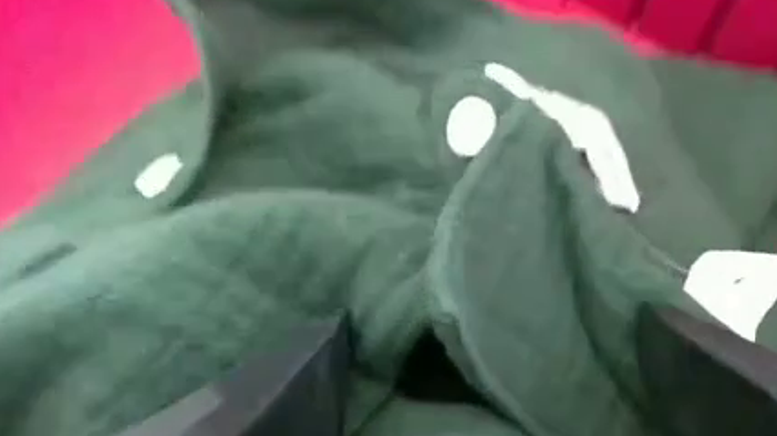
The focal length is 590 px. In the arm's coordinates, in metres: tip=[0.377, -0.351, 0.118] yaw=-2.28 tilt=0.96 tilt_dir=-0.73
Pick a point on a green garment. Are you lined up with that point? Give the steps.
Green garment: at (398, 280)
Spot straight below the gripper: (488, 343)
Gap right in the picture ≈ -0.017 m
Gap up in the picture ≈ 0.011 m
Picture right, in the arm's axes = (cos(yaw), sin(yaw)) = (cos(-2.28), sin(-2.28)) = (-0.651, -0.759)
Picture up, in the arm's axes = (-sin(yaw), cos(yaw)) = (0.759, -0.651)
Move = gap right × picture right + gap up × picture up = -0.017 × (-0.651, -0.759) + 0.011 × (0.759, -0.651) = (0.019, 0.006) m
Target = tip + move = (0.377, -0.351) + (0.019, 0.006) = (0.396, -0.345) m
Length of the move = √(0.019² + 0.006²) = 0.01992 m
Lined up (within 0.02 m)? 0.01992 < 0.02, so yes
